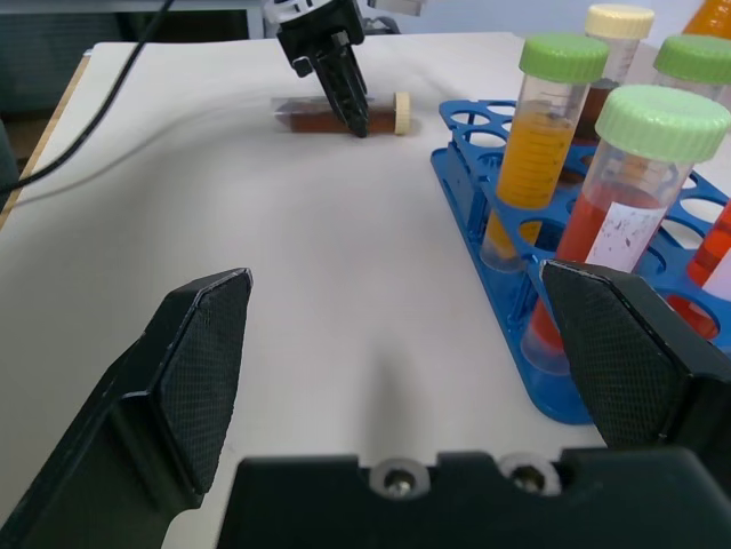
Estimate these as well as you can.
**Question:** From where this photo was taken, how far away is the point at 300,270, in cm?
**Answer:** 24.5 cm.

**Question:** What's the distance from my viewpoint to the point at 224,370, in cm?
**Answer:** 8.5 cm.

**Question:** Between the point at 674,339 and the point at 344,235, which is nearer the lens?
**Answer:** The point at 674,339.

